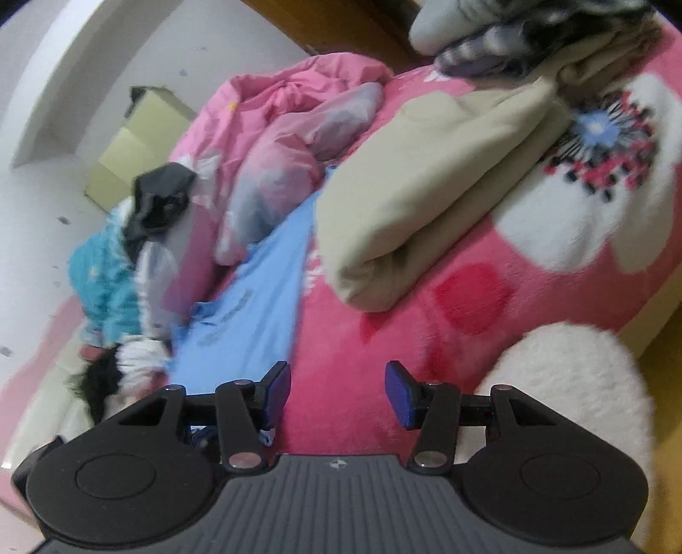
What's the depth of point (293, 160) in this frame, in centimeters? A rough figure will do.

62cm

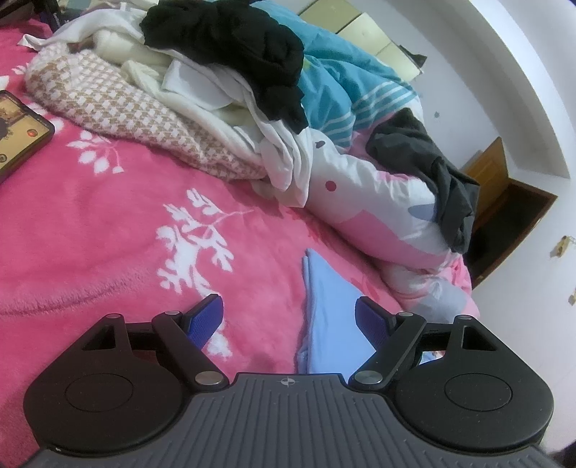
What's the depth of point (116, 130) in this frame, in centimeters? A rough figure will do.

19cm

